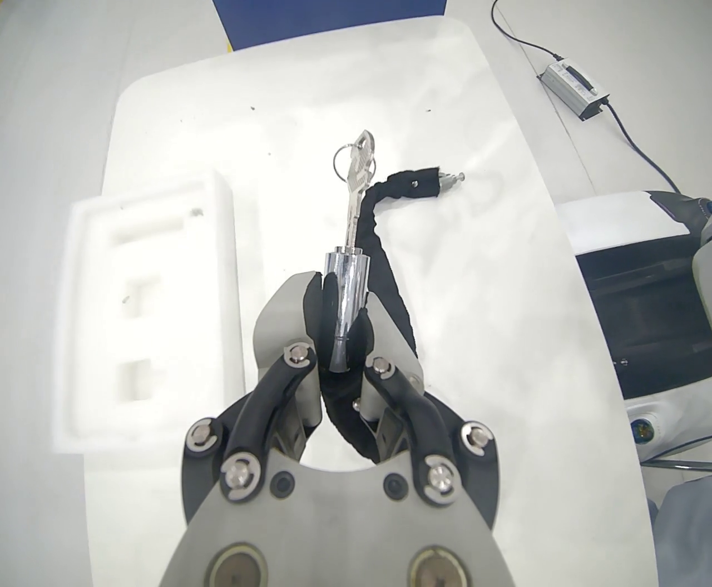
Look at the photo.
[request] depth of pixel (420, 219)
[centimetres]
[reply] The photo places pixel (420, 219) at a depth of 32.1 centimetres.
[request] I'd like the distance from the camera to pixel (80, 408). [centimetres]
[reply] The camera sees pixel (80, 408) at a depth of 25.4 centimetres.
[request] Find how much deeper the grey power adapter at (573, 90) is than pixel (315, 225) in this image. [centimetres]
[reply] The extra depth of the grey power adapter at (573, 90) over pixel (315, 225) is 65.7 centimetres.
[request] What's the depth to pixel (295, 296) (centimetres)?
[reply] Pixel (295, 296) sits 10.9 centimetres from the camera.
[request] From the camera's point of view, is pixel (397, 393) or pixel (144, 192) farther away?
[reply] As for pixel (144, 192) and pixel (397, 393), the farther away is pixel (144, 192).
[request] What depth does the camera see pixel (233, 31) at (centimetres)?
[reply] From where the picture was taken, pixel (233, 31) is about 44.7 centimetres away.
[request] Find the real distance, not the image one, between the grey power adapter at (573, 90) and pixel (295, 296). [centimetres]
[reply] From the grey power adapter at (573, 90) to pixel (295, 296) it is 156.0 centimetres.
